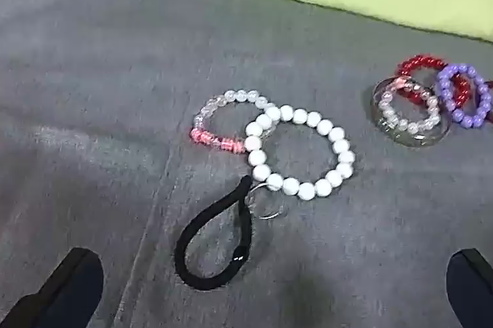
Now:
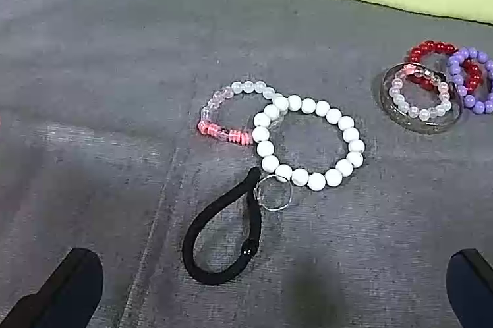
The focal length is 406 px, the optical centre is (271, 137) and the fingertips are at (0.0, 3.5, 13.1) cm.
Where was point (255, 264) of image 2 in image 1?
[245, 271]
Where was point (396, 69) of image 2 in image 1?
[386, 82]
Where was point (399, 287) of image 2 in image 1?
[386, 295]
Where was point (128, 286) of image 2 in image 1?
[121, 289]
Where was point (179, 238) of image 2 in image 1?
[171, 243]
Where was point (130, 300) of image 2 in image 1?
[122, 303]
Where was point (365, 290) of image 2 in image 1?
[353, 297]
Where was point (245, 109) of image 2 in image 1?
[238, 117]
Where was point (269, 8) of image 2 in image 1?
[263, 19]
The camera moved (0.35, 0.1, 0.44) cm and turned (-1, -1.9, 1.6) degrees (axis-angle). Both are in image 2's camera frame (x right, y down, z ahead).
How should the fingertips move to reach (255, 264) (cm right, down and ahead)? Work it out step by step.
In image 1: (245, 271)
Lens distortion: small
Without the rotation = (245, 271) rotated by (1, 1.9, -1.6) degrees = (262, 263)
Disparity in x = 262 - 255 = 7 px, too small to triangulate
Depth by eye ≈ 18.6 cm
Right of the camera ≈ -0.8 cm
Down from the camera ≈ 6.1 cm
Offset = (right, down, depth) - fingertips = (-0.8, 6.1, 18.6) - (0.0, 3.5, 13.1) = (-0.8, 2.6, 5.5) cm
Is that point where the fingertips would close? no
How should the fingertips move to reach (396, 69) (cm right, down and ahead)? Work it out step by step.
In image 1: (386, 82)
Lens distortion: small
Without the rotation = (386, 82) rotated by (1, 1.9, -1.6) degrees = (399, 71)
Disparity in x = 399 - 396 = 3 px, too small to triangulate
Depth by eye ≈ 28.3 cm
Right of the camera ≈ 9.1 cm
Down from the camera ≈ -4.9 cm
Offset = (right, down, depth) - fingertips = (9.1, -4.9, 28.3) - (0.0, 3.5, 13.1) = (9.1, -8.4, 15.2) cm
Is that point where the fingertips would close? no
